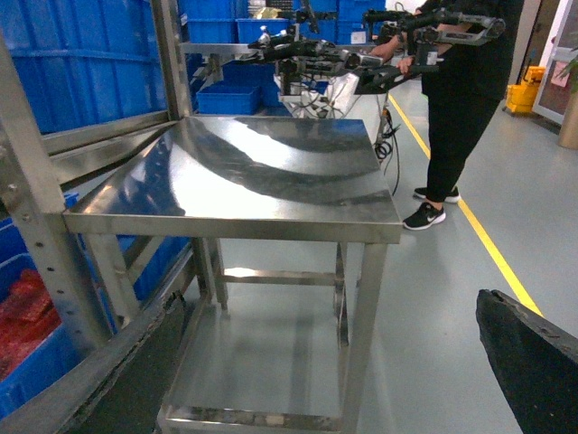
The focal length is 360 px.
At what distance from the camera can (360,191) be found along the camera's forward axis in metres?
0.66

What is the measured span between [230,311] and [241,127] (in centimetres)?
79.8

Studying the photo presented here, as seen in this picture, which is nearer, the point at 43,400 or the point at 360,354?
the point at 43,400

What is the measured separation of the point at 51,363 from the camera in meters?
0.72

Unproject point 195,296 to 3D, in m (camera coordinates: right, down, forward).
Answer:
(-0.413, 0.304, 1.507)

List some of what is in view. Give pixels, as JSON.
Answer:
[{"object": "person", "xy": [461, 100]}]

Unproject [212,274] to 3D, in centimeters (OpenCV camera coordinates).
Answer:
(-31.5, 19.7, 139.3)

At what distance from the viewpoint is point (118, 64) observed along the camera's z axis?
0.90 m

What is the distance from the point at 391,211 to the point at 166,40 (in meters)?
0.82

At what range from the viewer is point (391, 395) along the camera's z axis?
3.795 ft

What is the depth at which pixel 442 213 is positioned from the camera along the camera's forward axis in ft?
6.97

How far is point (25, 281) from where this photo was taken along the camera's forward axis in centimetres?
101.9

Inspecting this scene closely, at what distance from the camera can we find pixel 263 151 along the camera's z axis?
0.85 meters

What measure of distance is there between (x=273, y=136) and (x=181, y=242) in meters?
0.68

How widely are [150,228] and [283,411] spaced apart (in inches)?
31.45

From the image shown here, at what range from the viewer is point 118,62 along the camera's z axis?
35.52 inches

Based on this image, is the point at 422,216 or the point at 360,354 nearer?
the point at 360,354

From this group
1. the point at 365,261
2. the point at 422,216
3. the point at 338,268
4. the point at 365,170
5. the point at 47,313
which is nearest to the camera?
the point at 365,261
